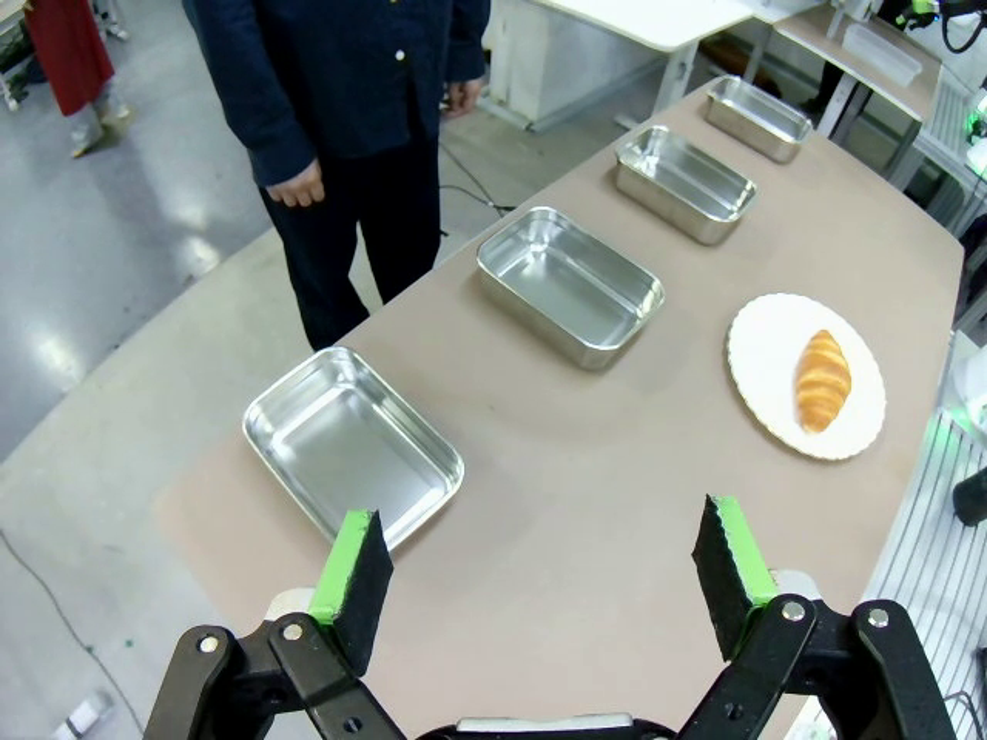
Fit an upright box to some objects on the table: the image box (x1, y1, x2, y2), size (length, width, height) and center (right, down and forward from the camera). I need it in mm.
1. rectangular metal tray: [242, 347, 464, 549]; [176, 130, 47]; [-129, 72, 485] mm
2. rectangular metal tray: [478, 207, 665, 370]; [185, 138, 53]; [75, -88, 594] mm

